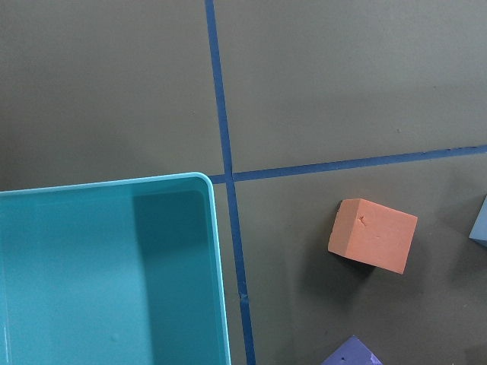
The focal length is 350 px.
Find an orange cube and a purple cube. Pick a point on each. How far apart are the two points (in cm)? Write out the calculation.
Orange cube: at (373, 233), depth ≈ 35.5 cm
Purple cube: at (352, 353), depth ≈ 38.1 cm
Difference in the image plane ≈ 13.3 cm
Depth difference = 38.1 − 35.5 = 2.6 cm
Straight-line distance = √(difference in the image plane² + depth difference²) = √(13.3² + 2.6²) = 13.6 cm
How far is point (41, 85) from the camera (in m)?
0.391
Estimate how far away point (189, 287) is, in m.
0.391
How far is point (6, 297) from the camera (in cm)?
37.5
